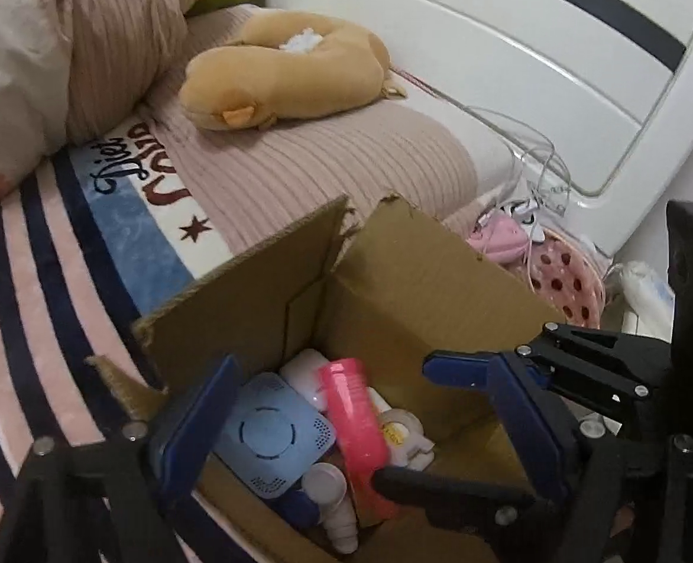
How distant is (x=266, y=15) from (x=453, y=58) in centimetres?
33.6

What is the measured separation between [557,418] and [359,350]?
0.204m

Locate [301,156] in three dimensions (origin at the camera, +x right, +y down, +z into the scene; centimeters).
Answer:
(-4.8, -13.0, 36.1)

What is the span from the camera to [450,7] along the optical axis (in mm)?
479

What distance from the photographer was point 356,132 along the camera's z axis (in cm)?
39.5

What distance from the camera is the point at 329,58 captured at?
0.417m

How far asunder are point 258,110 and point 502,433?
1.266ft

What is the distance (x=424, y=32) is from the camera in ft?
1.741

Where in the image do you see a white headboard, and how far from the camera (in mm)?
[484,5], 441 mm

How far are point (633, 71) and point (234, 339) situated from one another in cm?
61.4

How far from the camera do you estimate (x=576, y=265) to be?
460 mm

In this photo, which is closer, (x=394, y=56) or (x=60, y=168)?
(x=60, y=168)

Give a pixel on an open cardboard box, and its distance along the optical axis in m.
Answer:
[413, 282], 0.226 m

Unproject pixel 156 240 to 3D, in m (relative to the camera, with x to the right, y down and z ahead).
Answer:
(-0.213, -0.042, 0.364)

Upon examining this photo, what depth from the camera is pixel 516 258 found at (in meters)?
0.436

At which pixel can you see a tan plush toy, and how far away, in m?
[283, 70], 0.370 m

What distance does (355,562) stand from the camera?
7.77 inches

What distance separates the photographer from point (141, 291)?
1.063ft

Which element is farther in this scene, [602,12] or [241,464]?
[602,12]

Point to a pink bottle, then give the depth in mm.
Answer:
[357, 421], 249 mm

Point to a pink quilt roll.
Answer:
(52, 52)

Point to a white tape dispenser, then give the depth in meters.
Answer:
[404, 433], 0.264 meters

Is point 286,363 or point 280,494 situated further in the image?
point 286,363
